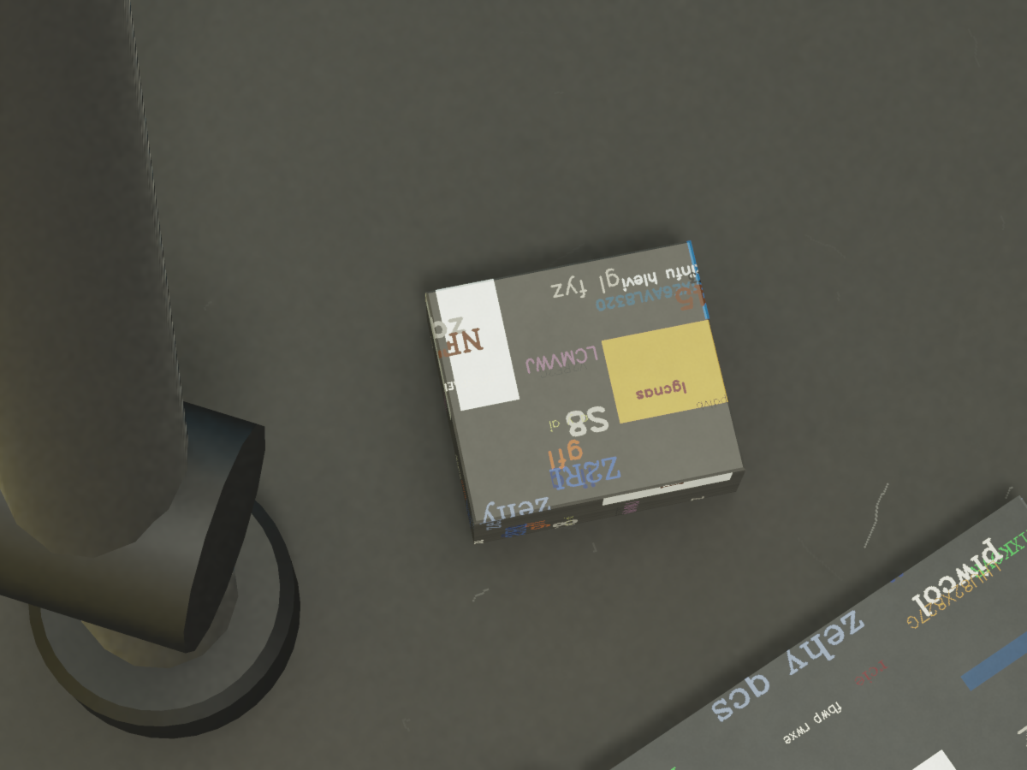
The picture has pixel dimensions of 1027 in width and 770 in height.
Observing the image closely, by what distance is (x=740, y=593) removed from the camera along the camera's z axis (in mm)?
776

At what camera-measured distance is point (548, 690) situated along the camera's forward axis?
0.767 m

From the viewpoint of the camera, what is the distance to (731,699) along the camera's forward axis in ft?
2.450

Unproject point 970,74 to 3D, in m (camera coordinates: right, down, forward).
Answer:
(0.149, -0.102, 0.823)

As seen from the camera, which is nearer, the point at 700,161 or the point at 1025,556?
the point at 1025,556

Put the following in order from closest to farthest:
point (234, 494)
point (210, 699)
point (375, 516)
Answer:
point (234, 494), point (210, 699), point (375, 516)

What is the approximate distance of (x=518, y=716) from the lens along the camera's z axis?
0.765m

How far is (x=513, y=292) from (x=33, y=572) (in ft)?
0.708

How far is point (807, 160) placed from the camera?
2.672 ft

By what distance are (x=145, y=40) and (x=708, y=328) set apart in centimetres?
21.0

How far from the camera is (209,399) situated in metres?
0.790

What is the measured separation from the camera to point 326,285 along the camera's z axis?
800 mm

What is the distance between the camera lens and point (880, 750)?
743 millimetres

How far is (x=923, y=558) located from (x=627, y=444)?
0.102 metres

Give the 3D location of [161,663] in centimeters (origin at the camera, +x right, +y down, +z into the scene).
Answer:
(-10.1, 8.0, 72.4)

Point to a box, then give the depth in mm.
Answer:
(584, 392), 761 mm

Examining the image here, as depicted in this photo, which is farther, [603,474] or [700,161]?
[700,161]

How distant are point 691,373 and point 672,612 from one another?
7.4 cm
